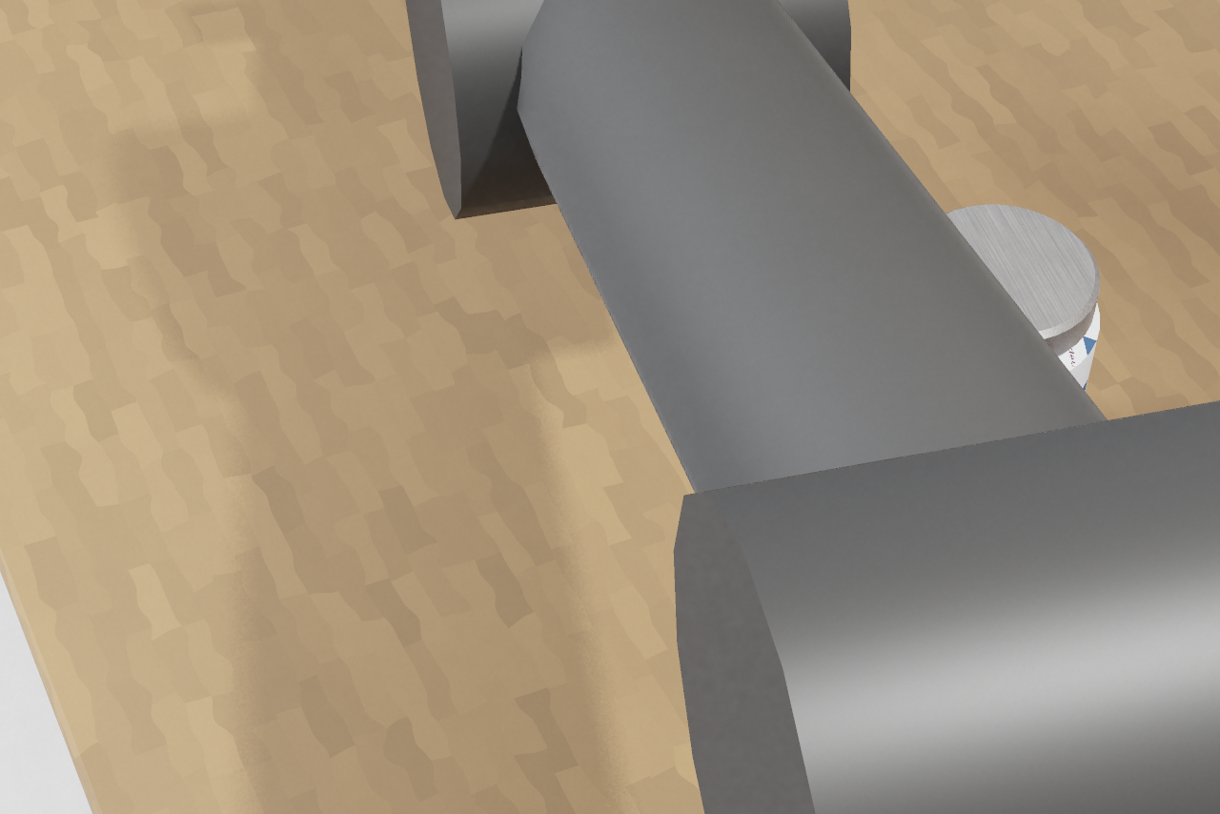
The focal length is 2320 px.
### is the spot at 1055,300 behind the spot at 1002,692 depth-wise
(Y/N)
Y

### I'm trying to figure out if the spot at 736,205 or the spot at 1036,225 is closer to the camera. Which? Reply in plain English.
The spot at 736,205, by the look of it.

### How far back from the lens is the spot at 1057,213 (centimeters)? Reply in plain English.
About 93.0 cm.

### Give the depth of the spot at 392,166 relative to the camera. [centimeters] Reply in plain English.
Roughly 94.8 cm.

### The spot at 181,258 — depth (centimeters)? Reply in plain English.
The depth is 91.2 cm.

